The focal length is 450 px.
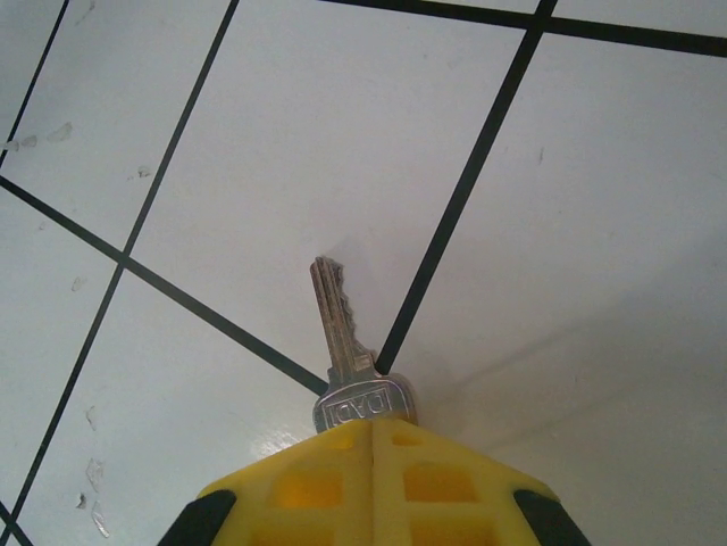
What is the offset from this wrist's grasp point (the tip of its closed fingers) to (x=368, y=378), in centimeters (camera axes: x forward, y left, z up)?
(1.3, 0.1, 1.1)

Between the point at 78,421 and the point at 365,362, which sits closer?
the point at 365,362

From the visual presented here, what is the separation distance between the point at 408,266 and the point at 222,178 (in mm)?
68

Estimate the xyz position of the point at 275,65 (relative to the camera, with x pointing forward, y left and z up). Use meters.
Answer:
(0.136, 0.027, 0.064)

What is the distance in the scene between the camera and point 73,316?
0.158 meters

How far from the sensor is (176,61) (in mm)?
155

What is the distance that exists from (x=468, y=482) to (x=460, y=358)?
0.111 feet

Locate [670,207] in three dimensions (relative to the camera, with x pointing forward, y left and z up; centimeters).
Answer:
(8.6, -6.0, 1.4)

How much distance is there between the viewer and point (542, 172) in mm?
98

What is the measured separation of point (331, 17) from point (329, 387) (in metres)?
0.104

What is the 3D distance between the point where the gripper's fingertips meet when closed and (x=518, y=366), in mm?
34

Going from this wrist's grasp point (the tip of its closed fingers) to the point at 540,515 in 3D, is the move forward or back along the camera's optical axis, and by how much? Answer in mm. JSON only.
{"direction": "back", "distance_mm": 36}

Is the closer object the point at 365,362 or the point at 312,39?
the point at 365,362

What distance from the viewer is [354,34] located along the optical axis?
0.409ft

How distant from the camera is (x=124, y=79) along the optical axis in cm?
16.7

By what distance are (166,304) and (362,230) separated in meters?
0.069

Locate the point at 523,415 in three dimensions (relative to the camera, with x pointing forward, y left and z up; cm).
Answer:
(9.2, -3.3, -2.8)

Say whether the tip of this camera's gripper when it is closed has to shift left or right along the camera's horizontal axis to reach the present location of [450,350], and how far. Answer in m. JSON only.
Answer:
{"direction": "right", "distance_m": 0.017}

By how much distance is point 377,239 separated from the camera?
0.368 ft

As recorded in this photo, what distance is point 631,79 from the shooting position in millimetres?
93

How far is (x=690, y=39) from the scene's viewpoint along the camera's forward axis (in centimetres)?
8.9

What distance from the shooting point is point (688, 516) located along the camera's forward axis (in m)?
0.078

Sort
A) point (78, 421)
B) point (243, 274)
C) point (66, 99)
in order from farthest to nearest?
1. point (66, 99)
2. point (78, 421)
3. point (243, 274)

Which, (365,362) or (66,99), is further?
(66,99)

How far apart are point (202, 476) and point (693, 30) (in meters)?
0.157

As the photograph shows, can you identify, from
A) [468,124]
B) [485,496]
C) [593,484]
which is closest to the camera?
[485,496]

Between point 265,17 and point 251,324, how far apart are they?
9.6 centimetres
